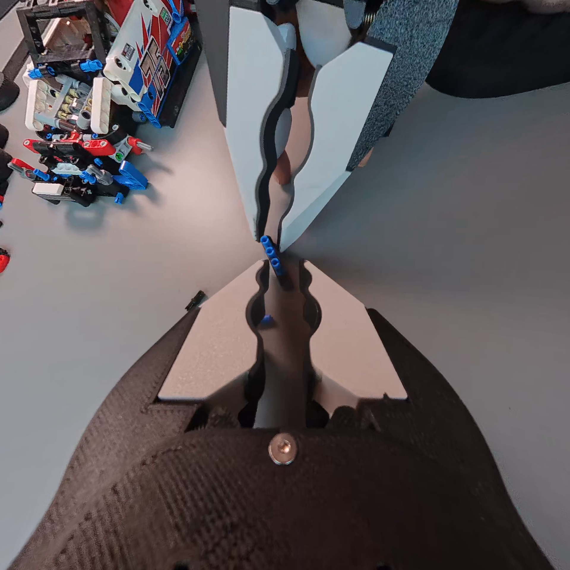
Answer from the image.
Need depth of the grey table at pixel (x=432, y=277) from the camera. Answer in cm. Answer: 14.0 centimeters
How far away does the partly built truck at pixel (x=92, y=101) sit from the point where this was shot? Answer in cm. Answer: 17.8 centimeters
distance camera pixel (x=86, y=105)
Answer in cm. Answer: 18.6 centimeters
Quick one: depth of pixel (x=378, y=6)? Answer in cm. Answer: 8.5 centimeters
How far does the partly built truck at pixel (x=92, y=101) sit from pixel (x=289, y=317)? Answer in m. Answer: 0.216 meters
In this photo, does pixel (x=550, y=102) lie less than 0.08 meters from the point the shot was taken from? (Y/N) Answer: N
